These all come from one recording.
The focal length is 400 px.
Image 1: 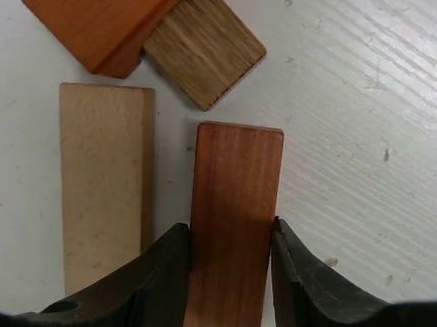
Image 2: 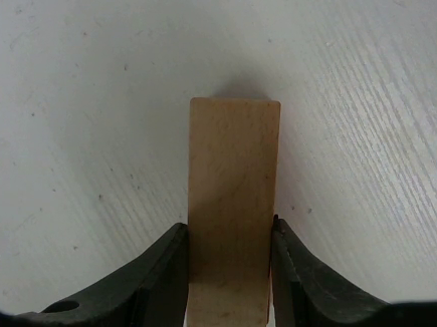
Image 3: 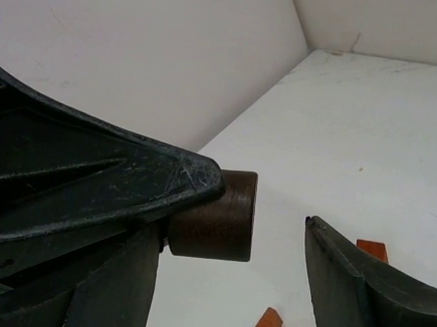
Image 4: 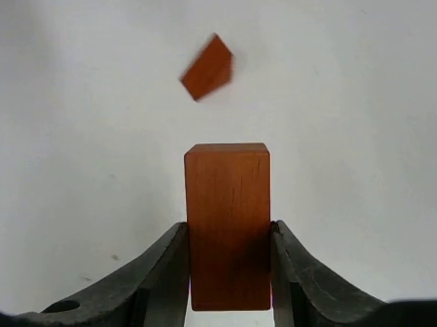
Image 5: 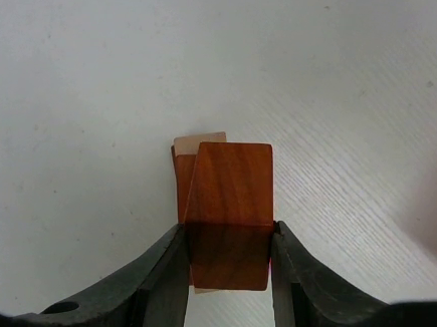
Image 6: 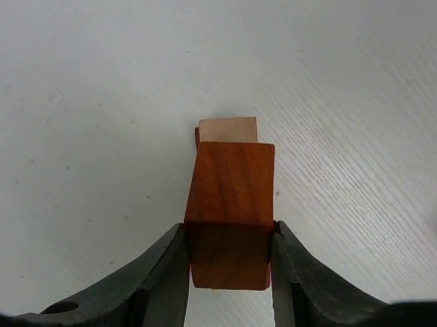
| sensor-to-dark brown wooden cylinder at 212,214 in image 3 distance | 13.4 cm |
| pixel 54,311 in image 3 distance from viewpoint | 7.3 cm |
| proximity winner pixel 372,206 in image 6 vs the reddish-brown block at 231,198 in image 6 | The reddish-brown block at 231,198 in image 6 |
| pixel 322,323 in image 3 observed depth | 11.6 cm |
